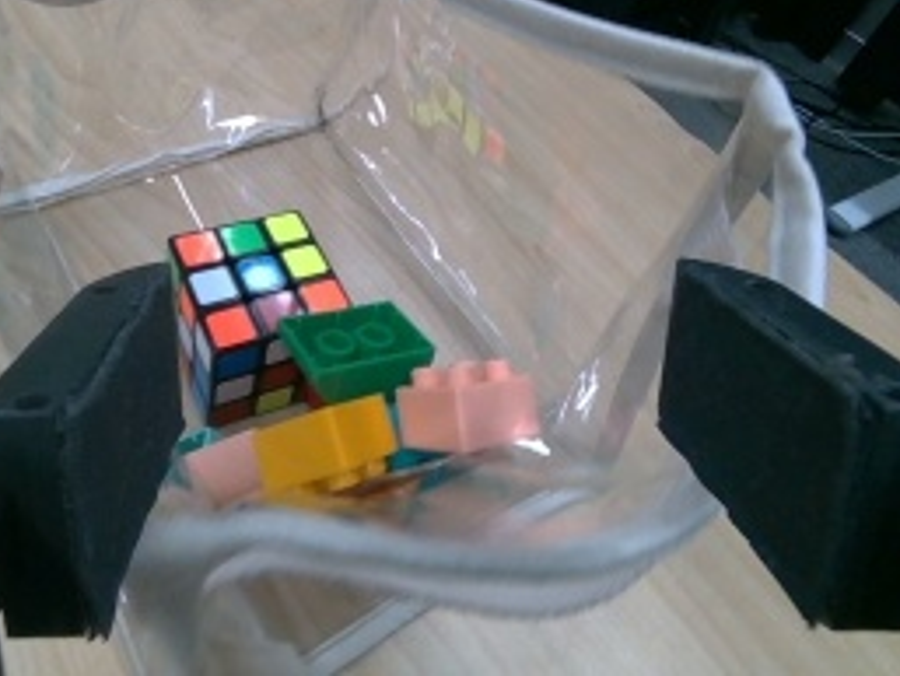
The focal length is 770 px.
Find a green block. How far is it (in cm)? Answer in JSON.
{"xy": [358, 348], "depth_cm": 26.7}
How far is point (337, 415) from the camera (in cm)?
22.3
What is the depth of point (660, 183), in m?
0.467
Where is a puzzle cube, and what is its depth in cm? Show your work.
Pixel: (250, 264)
Edge pixels: (244, 220), (283, 406)
Size in the image = sqrt((283 - 244)^2 + (406 - 220)^2) = 190 px
Physical size: about 7.5 cm
Depth = focal length * physical size / size in the image = 770 * 7.5 / 190 = 30.4 cm
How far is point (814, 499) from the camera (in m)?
0.070
